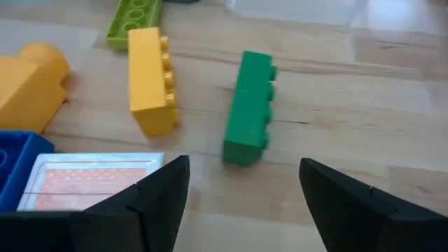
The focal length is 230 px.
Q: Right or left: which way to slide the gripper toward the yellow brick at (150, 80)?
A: Left, no doubt.
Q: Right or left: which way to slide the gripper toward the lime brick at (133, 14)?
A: Left, no doubt.
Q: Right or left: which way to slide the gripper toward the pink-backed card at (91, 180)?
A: Left, no doubt.
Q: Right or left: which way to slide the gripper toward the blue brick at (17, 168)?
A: Left, no doubt.
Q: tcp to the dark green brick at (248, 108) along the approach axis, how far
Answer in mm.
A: Something like 26 mm.
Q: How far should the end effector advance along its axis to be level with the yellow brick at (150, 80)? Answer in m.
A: Roughly 0.036 m.
